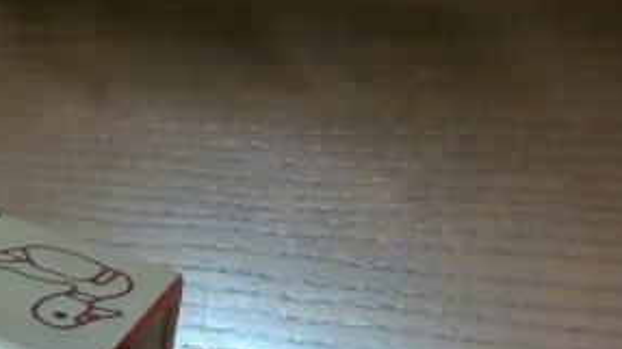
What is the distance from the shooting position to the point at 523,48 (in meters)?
0.17

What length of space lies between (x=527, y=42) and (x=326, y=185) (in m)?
0.06

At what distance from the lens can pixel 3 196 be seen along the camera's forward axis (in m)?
0.19

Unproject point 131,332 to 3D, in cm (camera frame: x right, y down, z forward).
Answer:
(-2.1, 1.9, 8.2)

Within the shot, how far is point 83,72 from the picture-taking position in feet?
0.62

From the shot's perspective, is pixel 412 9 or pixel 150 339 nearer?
pixel 150 339

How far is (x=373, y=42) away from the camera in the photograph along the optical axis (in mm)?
178

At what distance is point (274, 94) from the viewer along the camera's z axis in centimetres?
18.2

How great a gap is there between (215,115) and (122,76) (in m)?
0.03

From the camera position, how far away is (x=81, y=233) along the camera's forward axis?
0.627 feet

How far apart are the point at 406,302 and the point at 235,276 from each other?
0.04 metres

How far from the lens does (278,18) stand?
0.592 feet

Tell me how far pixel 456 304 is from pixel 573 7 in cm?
7.3

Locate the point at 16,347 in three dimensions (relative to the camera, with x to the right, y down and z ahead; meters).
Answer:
(-0.032, 0.019, 0.073)

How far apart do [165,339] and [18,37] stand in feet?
0.43

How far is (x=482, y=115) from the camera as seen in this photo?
17.6 centimetres

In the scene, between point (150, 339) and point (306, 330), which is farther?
point (306, 330)

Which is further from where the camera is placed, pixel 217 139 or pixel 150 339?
pixel 217 139

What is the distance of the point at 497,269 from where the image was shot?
178mm

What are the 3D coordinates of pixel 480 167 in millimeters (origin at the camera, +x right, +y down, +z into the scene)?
(38, -2, 177)

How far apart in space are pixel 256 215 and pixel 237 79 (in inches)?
1.41
